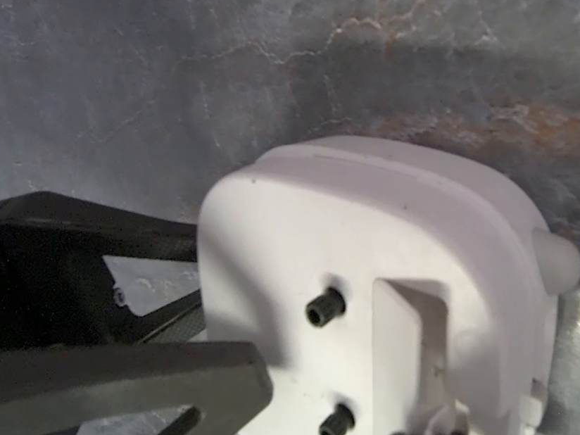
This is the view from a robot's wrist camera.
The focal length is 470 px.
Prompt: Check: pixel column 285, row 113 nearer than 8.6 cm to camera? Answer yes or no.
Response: No.

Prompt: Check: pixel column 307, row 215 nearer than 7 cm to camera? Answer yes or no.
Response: No.

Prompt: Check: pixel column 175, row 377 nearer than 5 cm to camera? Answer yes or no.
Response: No.

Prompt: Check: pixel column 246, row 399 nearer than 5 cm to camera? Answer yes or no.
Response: No.

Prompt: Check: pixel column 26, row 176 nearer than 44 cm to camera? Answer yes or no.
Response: Yes.

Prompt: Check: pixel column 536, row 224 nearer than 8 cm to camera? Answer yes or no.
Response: No.

